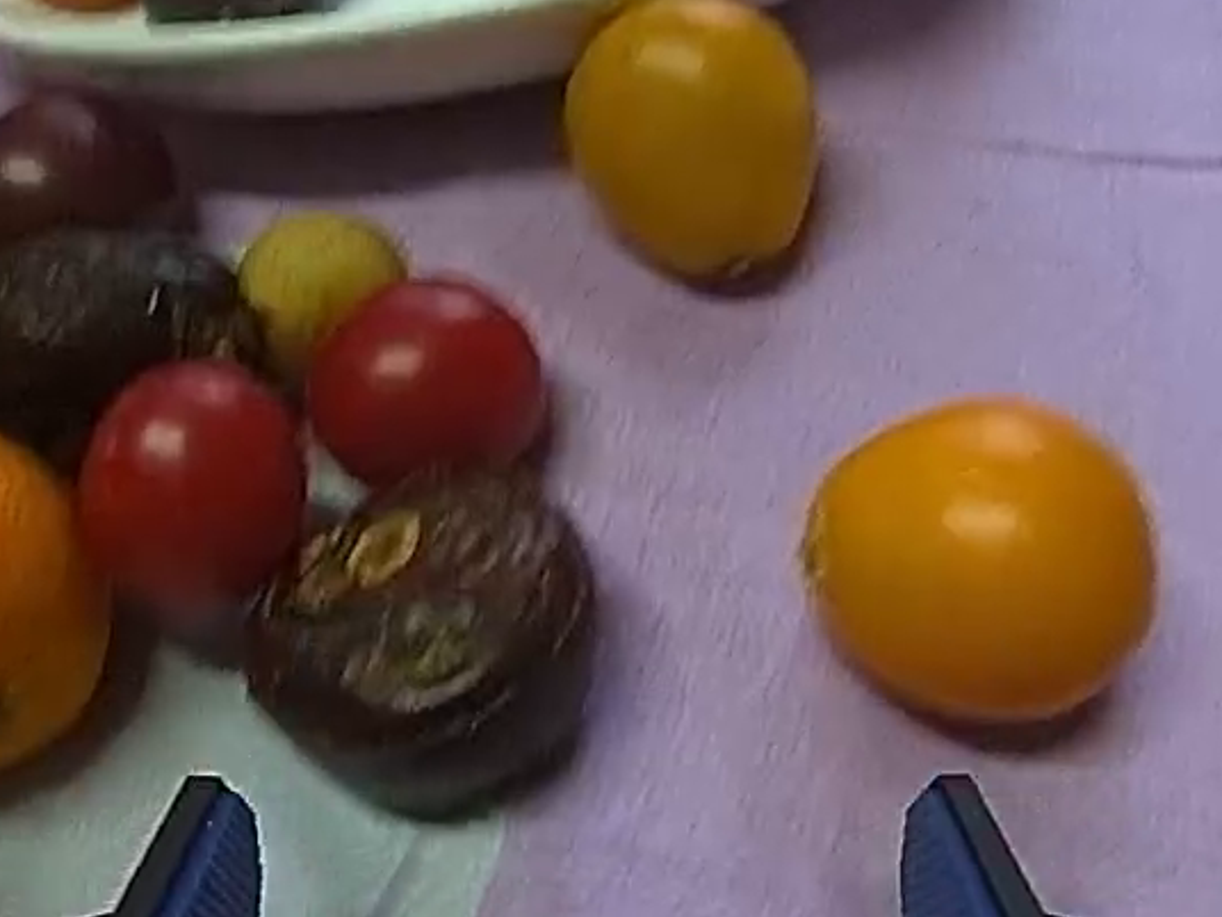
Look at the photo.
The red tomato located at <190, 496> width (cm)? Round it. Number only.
3
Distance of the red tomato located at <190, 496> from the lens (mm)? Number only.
156
